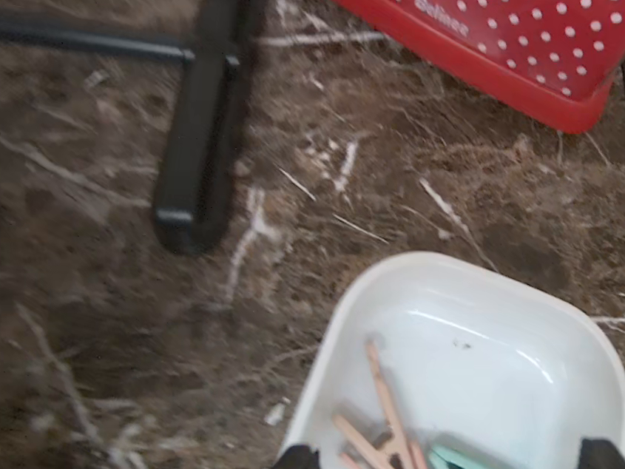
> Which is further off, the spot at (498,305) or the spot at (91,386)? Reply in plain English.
The spot at (91,386) is more distant.
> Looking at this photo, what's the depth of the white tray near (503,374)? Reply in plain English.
Approximately 30.0 centimetres.
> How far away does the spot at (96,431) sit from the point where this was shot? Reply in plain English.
Looks like 30.6 centimetres.
